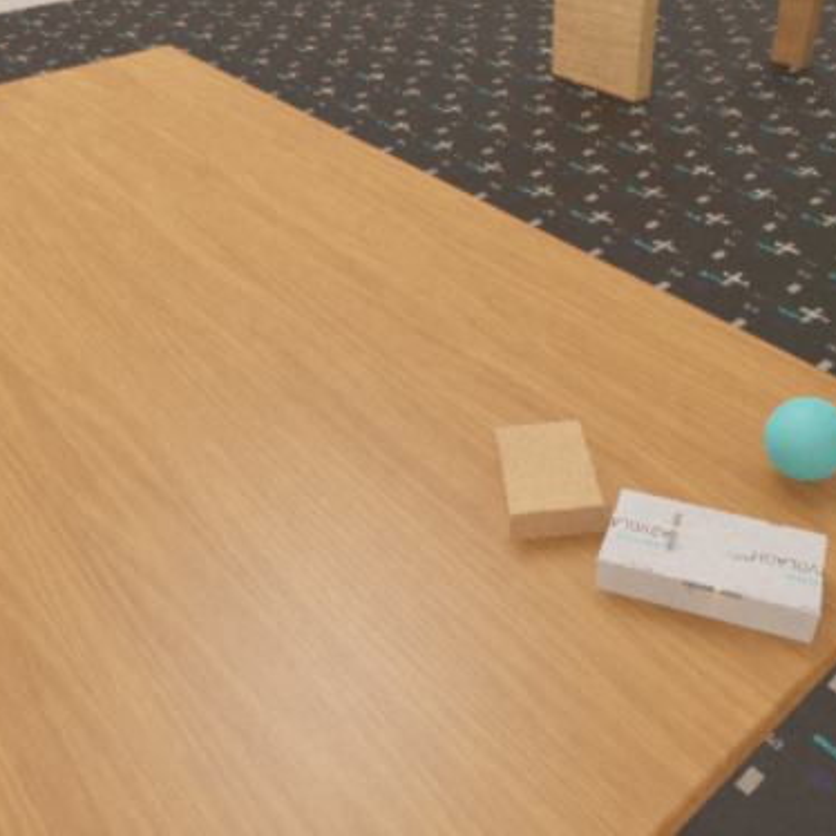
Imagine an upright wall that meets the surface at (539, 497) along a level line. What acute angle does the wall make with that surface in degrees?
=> Around 90°.
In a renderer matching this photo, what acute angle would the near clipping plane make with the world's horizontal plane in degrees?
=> Around 51°.
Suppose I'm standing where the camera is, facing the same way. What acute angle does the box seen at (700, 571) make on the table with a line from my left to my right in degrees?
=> Around 24°.
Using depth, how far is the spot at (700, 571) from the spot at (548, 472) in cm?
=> Around 12.2 centimetres.
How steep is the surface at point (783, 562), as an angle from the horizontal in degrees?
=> Around 0°.
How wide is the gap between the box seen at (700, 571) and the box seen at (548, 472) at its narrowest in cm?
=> Around 0.7 centimetres.
